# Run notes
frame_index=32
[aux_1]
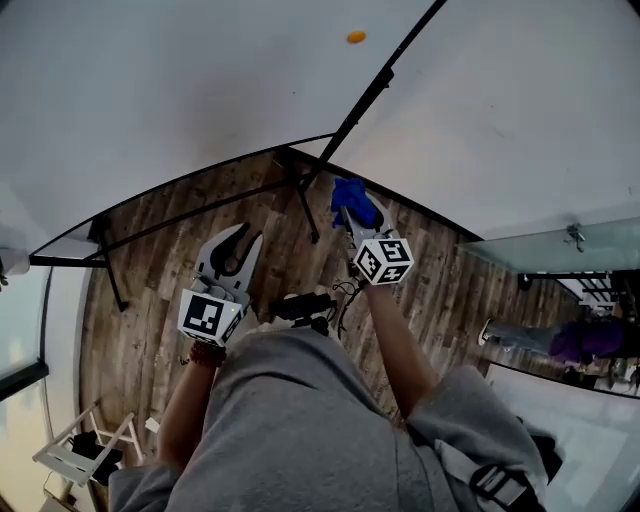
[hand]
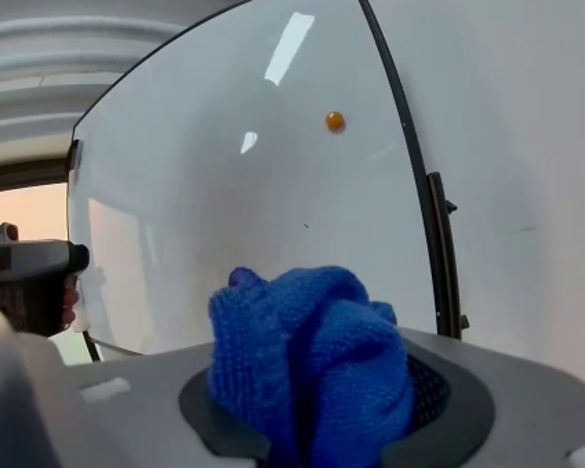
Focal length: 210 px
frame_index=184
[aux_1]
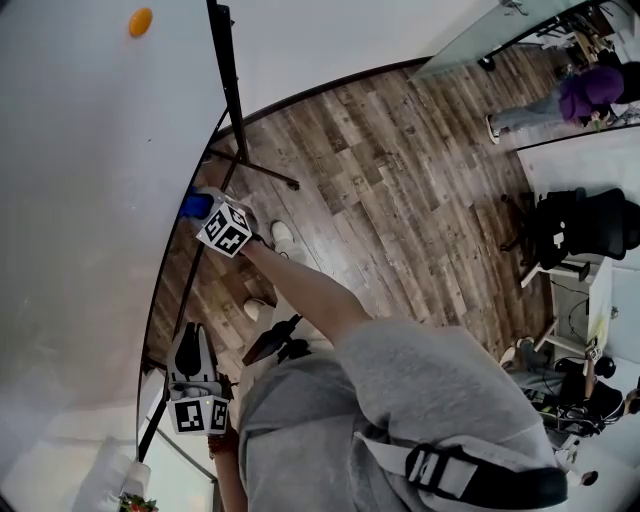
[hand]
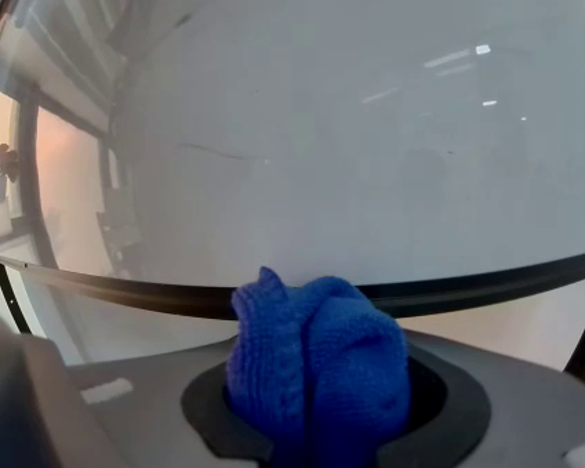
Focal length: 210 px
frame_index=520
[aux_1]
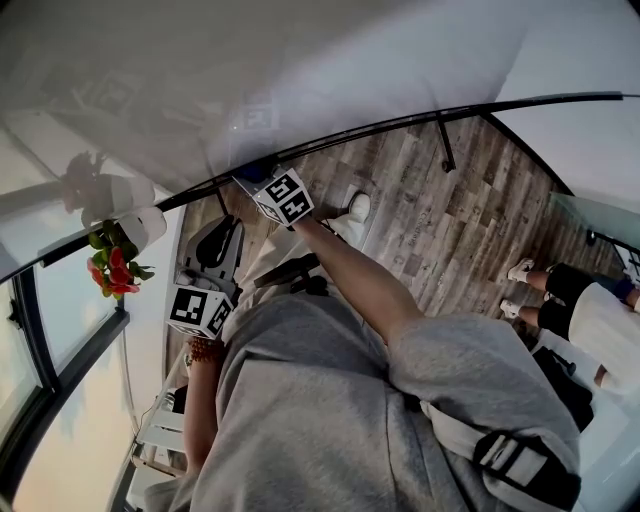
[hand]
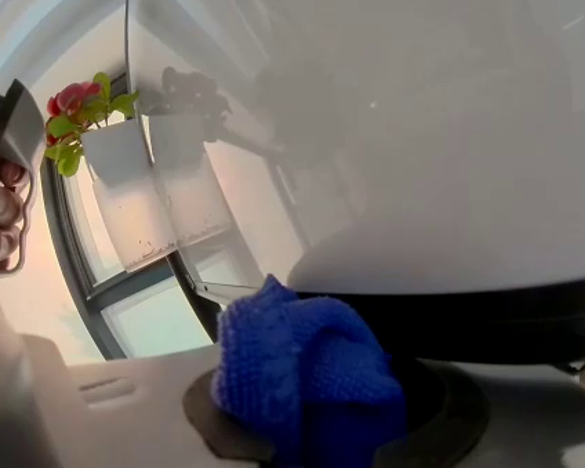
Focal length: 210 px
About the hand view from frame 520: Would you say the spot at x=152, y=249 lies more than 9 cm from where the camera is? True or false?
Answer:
True
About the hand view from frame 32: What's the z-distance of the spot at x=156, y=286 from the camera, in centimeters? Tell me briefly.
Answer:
The spot at x=156, y=286 appears at a camera distance of 51.0 cm.
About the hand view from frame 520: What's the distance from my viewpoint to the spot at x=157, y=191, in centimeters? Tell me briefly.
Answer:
The camera sees the spot at x=157, y=191 at a depth of 22.2 cm.
